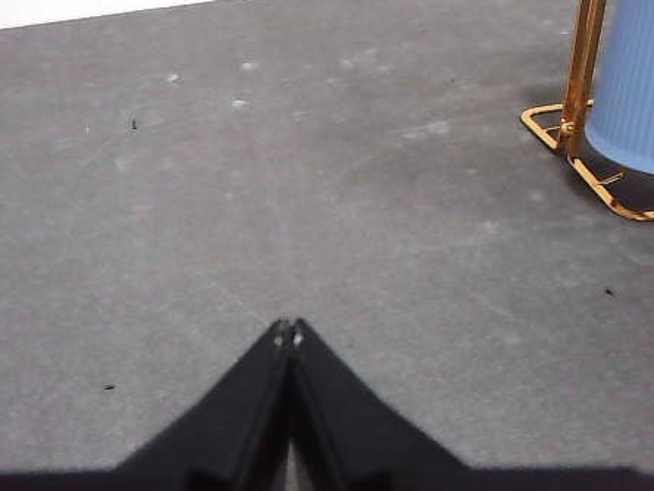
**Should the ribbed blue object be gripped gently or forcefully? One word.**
Gently

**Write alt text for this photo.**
A gripper points out over a mostly bare grey surface, with a ribbed blue object and an orange metal frame at the upper right.

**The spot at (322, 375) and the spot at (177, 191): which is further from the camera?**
That's the spot at (177, 191).

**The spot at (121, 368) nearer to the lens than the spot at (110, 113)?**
Yes

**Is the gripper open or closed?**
The gripper looks closed, with its fingertips together.

